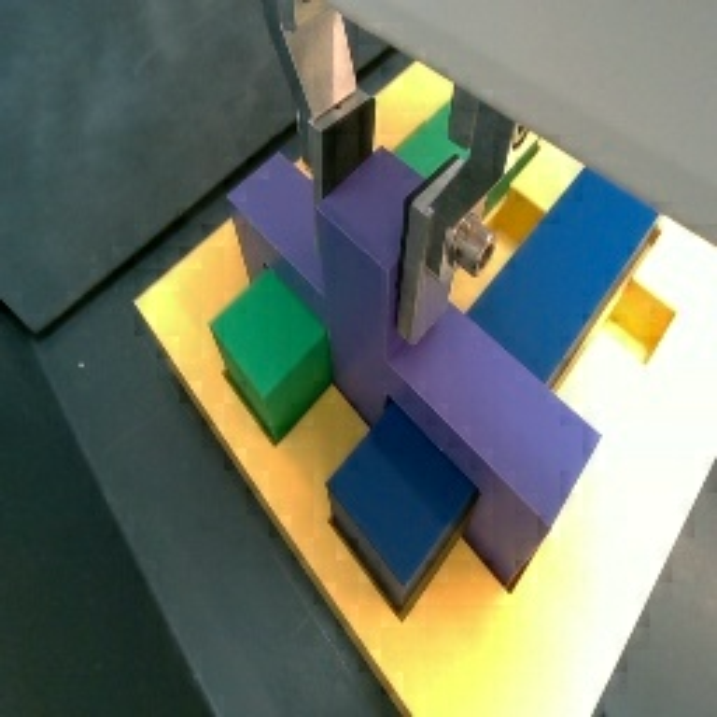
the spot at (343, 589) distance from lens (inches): 6
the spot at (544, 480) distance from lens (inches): 5
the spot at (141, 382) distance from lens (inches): 11
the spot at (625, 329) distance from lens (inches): 9
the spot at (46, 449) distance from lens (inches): 9
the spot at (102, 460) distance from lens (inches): 10
